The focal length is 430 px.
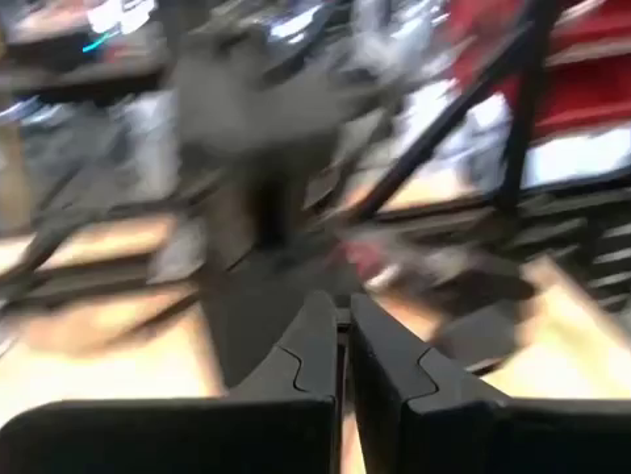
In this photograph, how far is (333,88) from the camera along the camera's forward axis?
0.178 metres

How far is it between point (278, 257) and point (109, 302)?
374mm

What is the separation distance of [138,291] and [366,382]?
484 mm

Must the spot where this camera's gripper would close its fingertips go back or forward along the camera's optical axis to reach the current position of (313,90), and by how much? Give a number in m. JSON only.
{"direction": "forward", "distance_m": 0.065}

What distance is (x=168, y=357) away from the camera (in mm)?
417

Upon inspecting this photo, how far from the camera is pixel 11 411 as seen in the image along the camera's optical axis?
37.6cm

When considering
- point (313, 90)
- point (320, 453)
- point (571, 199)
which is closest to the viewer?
point (320, 453)

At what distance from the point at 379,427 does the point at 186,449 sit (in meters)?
0.048

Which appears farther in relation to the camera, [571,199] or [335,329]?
[571,199]

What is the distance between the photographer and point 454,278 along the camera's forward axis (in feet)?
1.578

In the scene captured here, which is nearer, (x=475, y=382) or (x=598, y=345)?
(x=475, y=382)

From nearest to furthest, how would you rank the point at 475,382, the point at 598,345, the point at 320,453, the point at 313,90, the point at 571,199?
1. the point at 320,453
2. the point at 475,382
3. the point at 313,90
4. the point at 598,345
5. the point at 571,199

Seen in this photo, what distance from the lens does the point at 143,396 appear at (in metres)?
0.380

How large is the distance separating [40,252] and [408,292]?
50.3 cm

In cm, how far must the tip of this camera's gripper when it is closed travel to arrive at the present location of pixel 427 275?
39.6

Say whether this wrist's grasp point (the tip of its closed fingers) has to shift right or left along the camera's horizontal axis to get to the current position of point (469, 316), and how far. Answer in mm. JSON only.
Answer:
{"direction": "right", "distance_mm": 143}

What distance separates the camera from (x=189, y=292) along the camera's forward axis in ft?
1.633

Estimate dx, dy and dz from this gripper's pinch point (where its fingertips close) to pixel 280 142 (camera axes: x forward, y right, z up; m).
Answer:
(0.051, -0.021, 0.055)

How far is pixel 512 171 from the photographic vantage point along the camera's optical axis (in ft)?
1.714

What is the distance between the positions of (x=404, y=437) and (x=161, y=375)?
0.386m

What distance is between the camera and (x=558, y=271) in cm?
48.8

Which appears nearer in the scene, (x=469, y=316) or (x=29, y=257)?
(x=469, y=316)

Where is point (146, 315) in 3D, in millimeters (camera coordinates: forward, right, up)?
(471, -189, -88)

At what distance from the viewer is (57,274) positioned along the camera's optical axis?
530 mm

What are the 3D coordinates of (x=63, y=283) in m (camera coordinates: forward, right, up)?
(0.511, -0.308, -0.057)

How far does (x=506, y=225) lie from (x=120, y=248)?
51.5 centimetres

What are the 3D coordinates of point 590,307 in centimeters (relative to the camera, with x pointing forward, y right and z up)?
(43.3, 27.9, -7.1)
